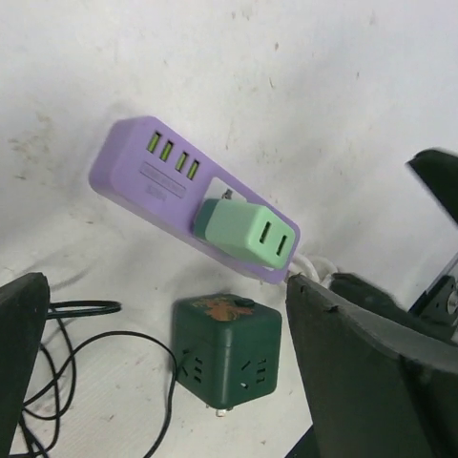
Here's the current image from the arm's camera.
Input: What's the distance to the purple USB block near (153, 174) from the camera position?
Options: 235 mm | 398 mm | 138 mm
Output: 235 mm
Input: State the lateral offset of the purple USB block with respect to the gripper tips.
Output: Left: 11 mm
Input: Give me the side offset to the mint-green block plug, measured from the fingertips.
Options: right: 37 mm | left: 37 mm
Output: right: 37 mm
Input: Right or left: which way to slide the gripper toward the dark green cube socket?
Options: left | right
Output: right
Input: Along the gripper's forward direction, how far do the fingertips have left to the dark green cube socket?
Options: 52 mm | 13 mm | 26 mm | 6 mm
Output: 26 mm
